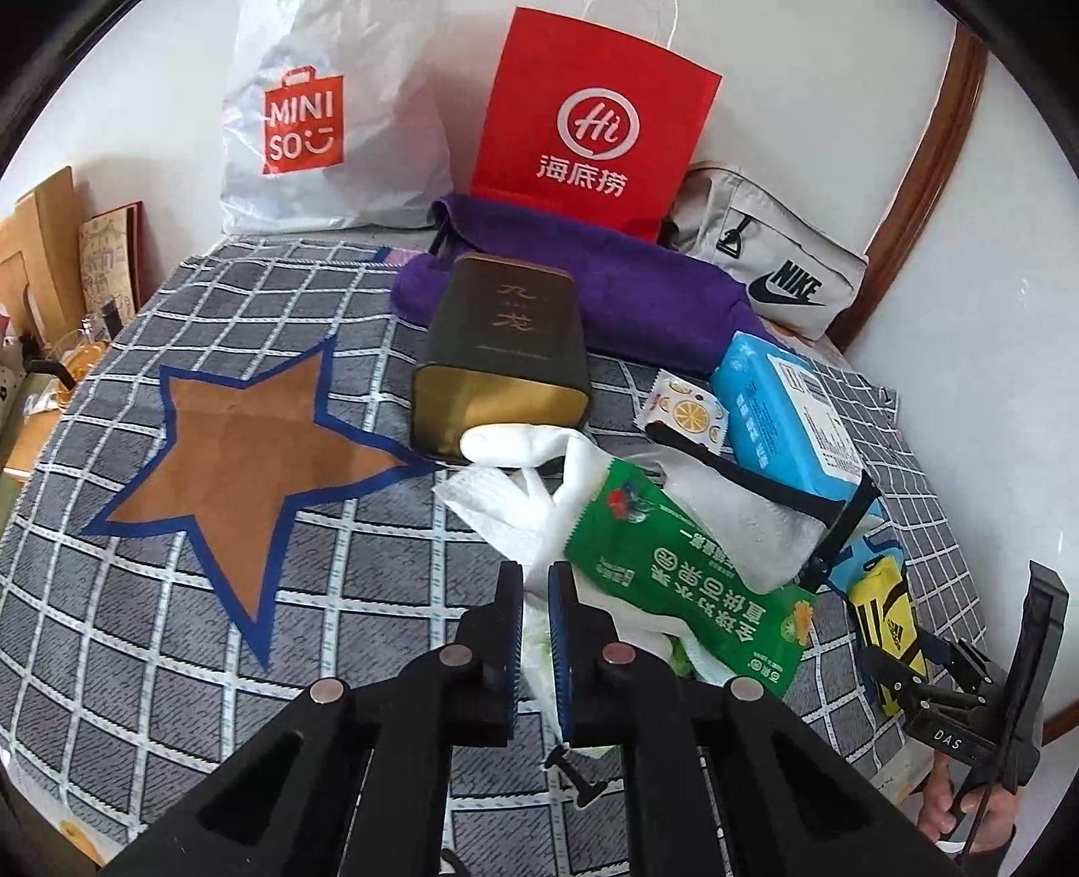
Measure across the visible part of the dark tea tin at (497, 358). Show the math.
Physical size ≈ 7.5 cm
Opposite edges: (418, 357), (586, 360)
Size in pixels = √((586 − 418)² + (360 − 357)²) = 168 px
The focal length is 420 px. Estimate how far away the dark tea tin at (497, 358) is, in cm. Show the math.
Distance from the camera = focal length × physical size ÷ size in pixels = 420 × 7.5 ÷ 168 = 18.8 cm
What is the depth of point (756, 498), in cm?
18.4
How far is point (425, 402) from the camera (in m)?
0.180
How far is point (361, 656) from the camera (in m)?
0.140
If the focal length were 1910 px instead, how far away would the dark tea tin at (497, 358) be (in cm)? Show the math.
Distance from the camera = focal length × physical size ÷ size in pixels = 1910 × 7.5 ÷ 168 = 85.3 cm
